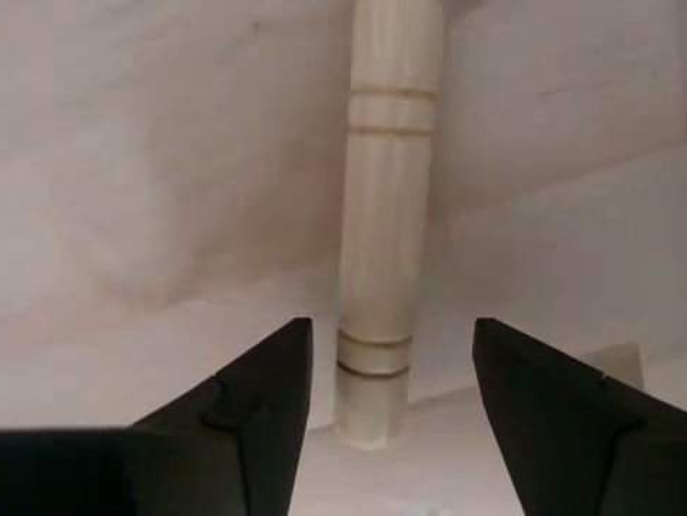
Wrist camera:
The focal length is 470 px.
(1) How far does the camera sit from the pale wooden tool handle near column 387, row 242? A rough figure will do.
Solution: 4 in
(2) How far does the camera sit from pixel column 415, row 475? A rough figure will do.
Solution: 5 in
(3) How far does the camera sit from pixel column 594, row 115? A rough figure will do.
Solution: 4 in
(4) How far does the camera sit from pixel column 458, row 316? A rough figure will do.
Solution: 5 in
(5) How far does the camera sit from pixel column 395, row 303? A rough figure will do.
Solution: 4 in
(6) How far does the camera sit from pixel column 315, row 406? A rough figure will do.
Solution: 5 in
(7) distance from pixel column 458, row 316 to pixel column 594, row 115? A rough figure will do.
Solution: 2 in
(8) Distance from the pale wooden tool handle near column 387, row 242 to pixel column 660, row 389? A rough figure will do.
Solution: 3 in
